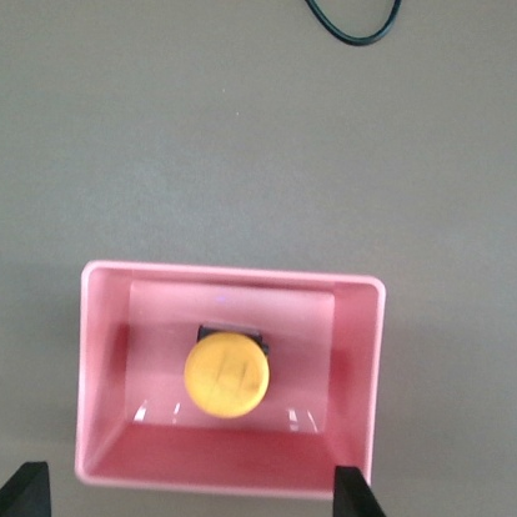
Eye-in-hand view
To get rid of the part of the pink tray located at <145, 436> with a single half-width crop, which side should I cut away, left or right? Answer: Left.
Would the part of the pink tray located at <145, 436> be in the half of this photo touching the neighbouring image if the neighbour went on the right? Answer: No.
